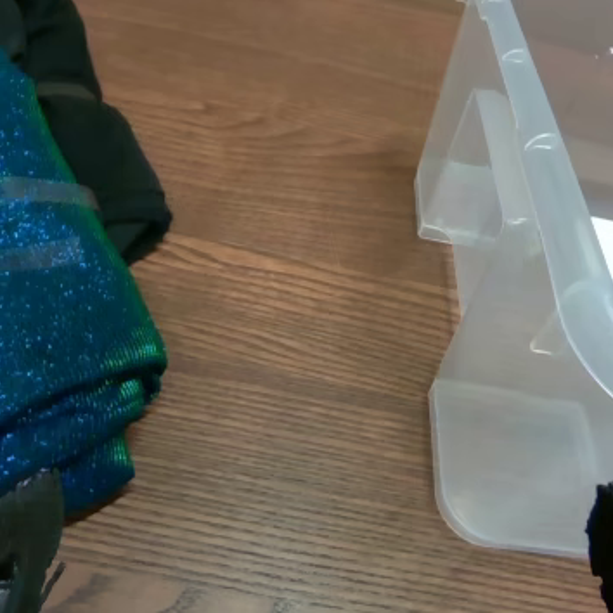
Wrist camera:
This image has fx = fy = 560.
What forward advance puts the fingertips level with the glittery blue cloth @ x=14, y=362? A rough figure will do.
8 cm
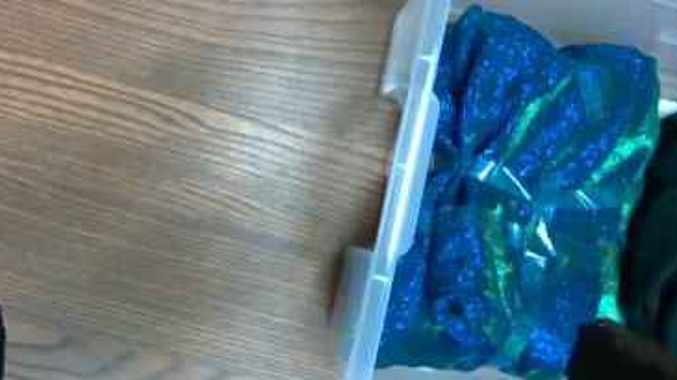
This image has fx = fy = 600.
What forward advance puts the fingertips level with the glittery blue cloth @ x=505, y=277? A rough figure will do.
19 cm
